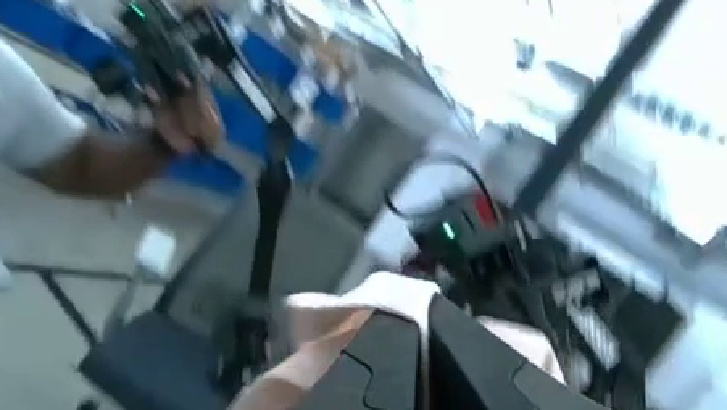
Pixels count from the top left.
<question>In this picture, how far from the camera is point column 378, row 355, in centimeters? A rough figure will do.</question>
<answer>7 cm</answer>
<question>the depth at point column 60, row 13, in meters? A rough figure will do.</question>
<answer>2.93 m</answer>
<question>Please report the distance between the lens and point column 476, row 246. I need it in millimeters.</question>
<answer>523 mm</answer>
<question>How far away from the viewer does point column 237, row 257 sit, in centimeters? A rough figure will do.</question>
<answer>169 cm</answer>
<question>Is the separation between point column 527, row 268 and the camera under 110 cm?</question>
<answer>yes</answer>
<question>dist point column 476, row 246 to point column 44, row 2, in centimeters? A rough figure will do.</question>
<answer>320 cm</answer>
